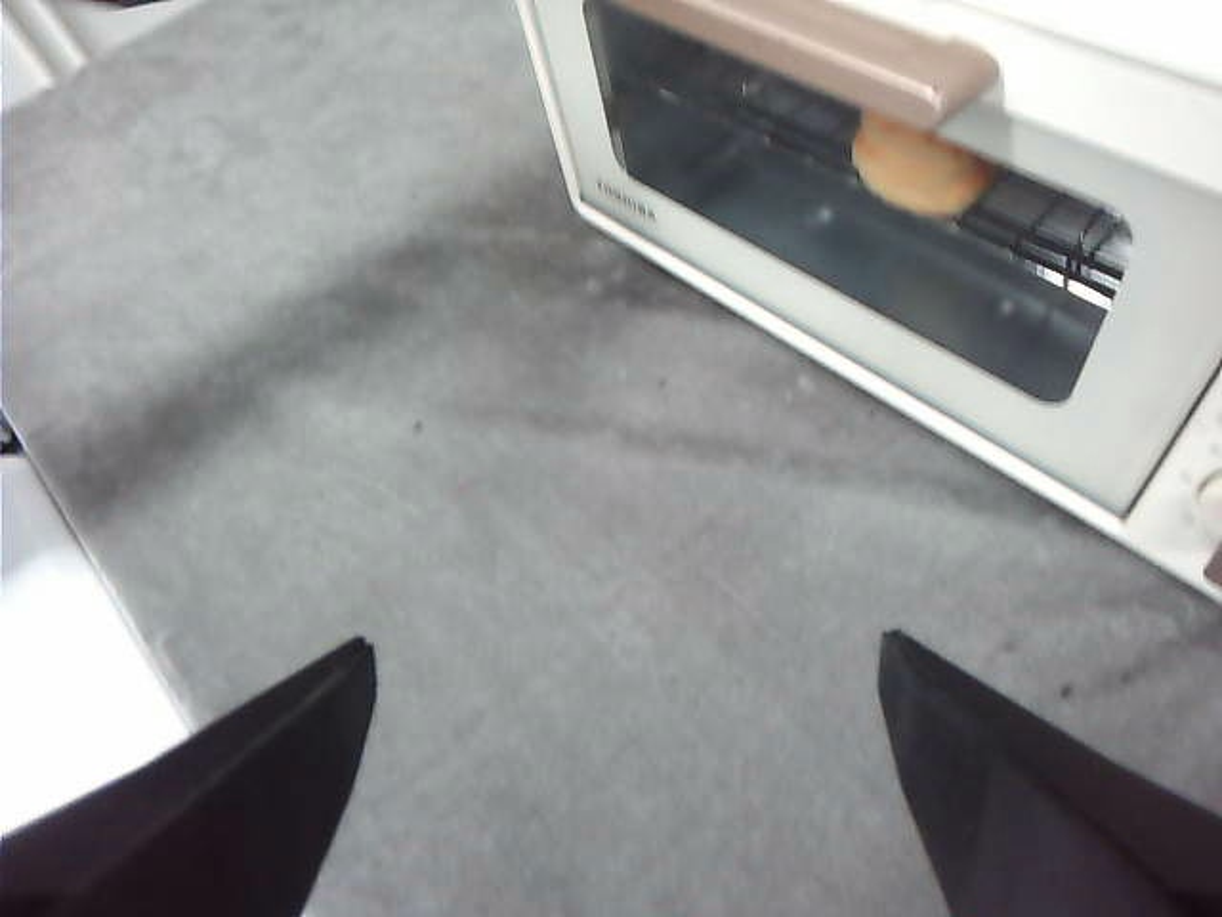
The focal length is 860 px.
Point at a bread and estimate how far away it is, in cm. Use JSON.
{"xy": [921, 170], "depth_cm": 30.3}
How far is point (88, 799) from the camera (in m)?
0.08
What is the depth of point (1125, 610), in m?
0.33
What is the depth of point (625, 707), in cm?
33.3
